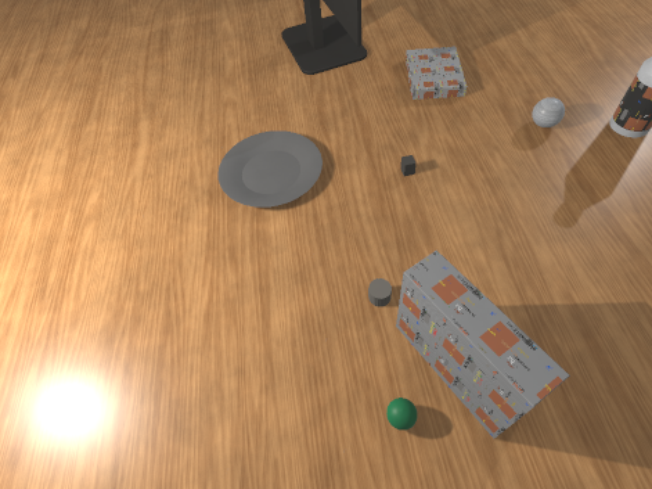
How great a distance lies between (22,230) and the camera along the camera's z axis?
2.706 ft

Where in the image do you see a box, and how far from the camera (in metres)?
[474, 345], 0.468 metres

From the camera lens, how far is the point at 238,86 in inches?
40.68

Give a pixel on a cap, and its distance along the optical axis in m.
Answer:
(379, 292), 0.660 m

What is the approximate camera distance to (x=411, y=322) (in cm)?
59.0

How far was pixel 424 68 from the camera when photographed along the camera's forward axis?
0.972m

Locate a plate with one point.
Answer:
(270,168)

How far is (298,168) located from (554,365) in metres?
0.572

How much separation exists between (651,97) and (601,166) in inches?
5.36

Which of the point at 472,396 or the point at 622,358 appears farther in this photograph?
the point at 622,358

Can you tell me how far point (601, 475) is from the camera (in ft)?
1.739

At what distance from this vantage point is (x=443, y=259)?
0.530m

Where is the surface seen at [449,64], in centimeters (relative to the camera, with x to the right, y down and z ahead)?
(27.5, -40.5, 97.3)

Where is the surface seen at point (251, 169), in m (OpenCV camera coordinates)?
(-0.153, -0.152, 0.865)

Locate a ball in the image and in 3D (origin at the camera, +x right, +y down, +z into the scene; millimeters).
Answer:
[548,112], at (423, -251, 831)

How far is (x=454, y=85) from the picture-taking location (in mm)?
930

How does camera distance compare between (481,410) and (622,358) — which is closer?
(481,410)

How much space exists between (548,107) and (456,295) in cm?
53.4

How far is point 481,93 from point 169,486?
929mm

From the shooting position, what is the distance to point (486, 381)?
1.602ft
